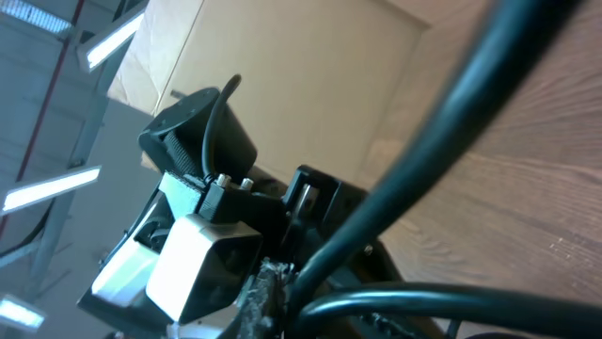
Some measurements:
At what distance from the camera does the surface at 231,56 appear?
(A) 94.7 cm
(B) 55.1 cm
(A) 94.7 cm
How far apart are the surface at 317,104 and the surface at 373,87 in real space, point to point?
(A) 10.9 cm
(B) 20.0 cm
(B) 20.0 cm
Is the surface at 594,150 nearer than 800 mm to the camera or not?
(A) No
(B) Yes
(B) Yes
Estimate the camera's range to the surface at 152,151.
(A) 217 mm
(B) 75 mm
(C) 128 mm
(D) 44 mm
(A) 217 mm
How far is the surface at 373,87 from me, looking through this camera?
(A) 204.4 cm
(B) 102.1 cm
(B) 102.1 cm
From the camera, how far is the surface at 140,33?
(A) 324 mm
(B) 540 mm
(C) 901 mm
(C) 901 mm
